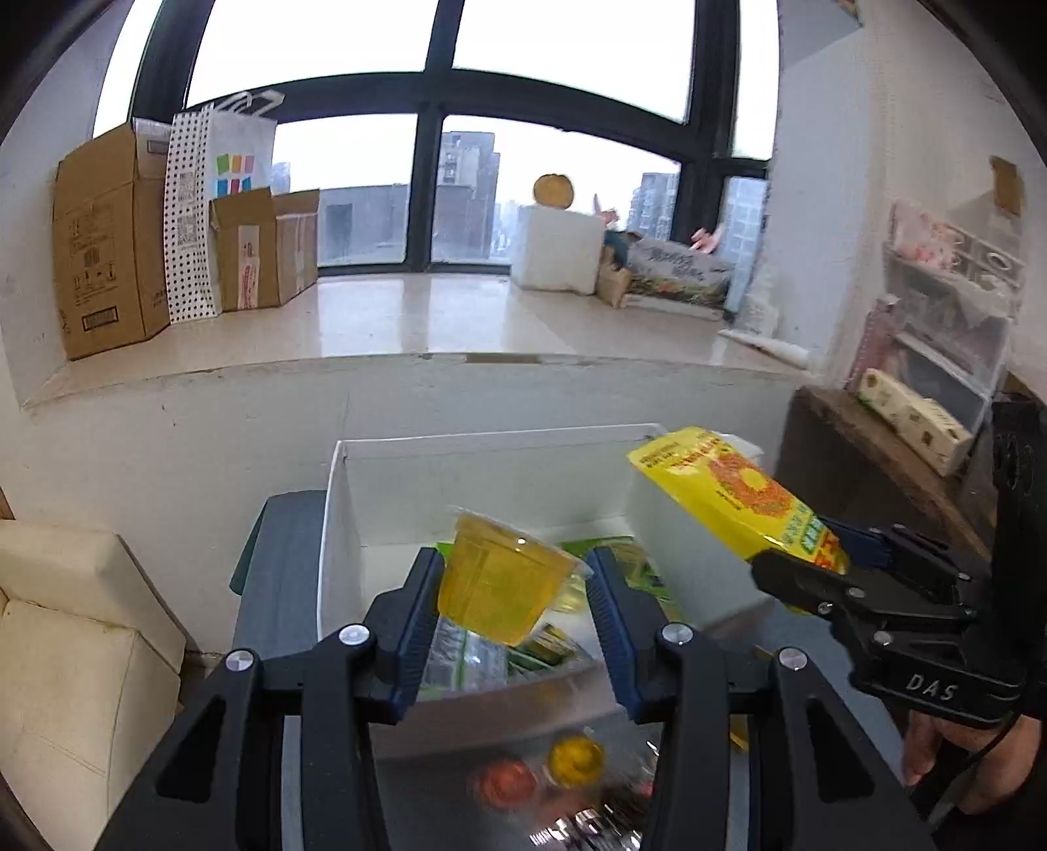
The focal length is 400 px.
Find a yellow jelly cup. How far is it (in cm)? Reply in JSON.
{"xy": [501, 577], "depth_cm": 11.1}
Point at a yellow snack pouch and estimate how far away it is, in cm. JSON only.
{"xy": [727, 498], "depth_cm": 15.0}
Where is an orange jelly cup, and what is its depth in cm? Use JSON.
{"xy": [508, 783], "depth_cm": 17.8}
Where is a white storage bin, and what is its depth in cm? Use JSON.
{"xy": [498, 478], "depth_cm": 35.0}
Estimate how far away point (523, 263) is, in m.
0.761
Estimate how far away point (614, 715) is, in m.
0.246
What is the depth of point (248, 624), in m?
0.263
